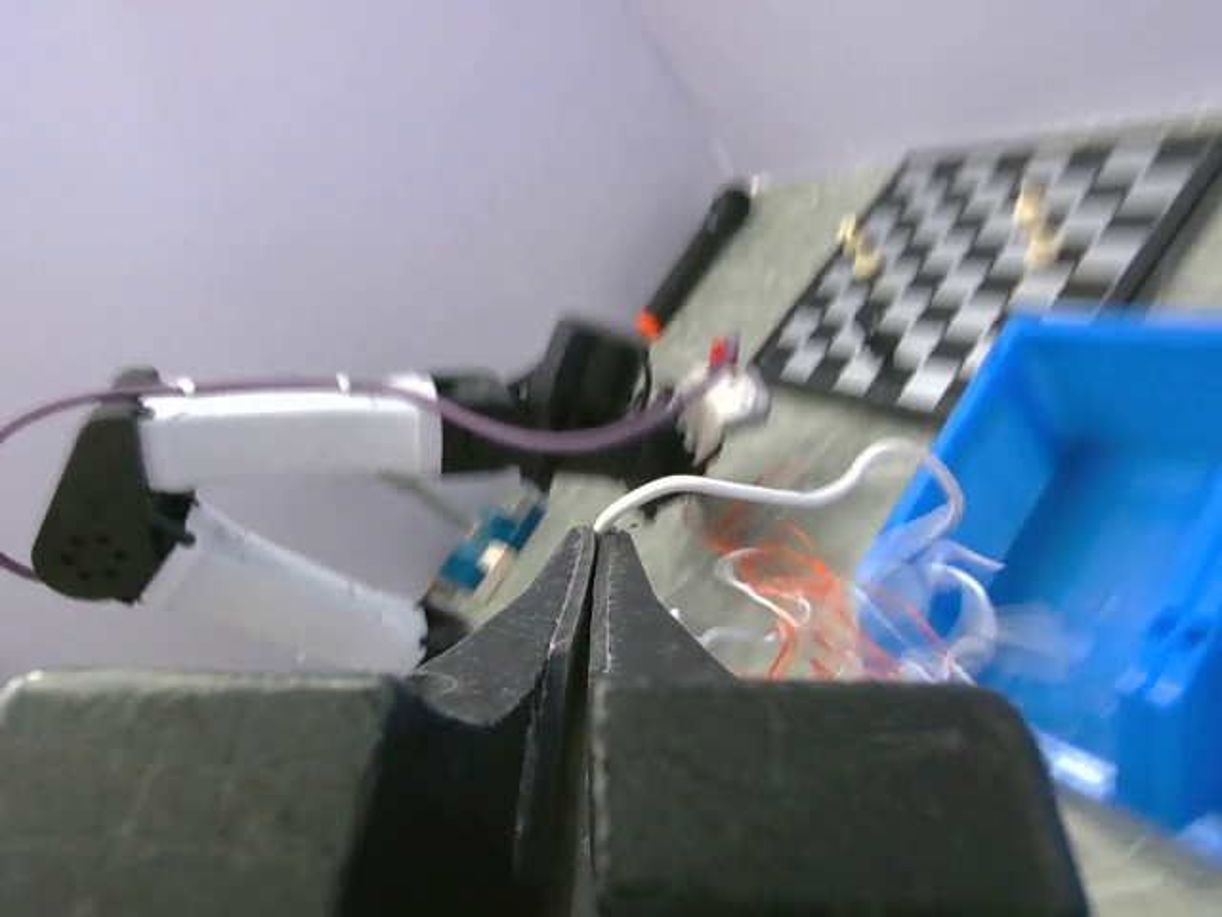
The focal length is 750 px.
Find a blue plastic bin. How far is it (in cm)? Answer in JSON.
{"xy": [1079, 444], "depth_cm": 49.8}
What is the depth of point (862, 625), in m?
0.43
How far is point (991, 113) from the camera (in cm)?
75.4
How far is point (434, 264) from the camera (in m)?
0.86
